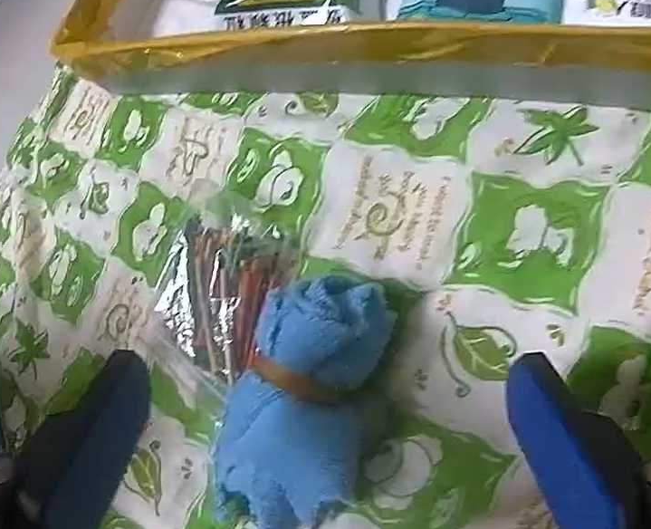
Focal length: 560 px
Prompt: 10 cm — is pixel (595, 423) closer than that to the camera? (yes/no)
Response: Yes.

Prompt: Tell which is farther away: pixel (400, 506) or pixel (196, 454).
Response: Pixel (196, 454).

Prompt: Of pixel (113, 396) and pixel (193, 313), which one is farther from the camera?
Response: Pixel (193, 313).

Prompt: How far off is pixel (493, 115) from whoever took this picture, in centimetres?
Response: 16.5 cm.

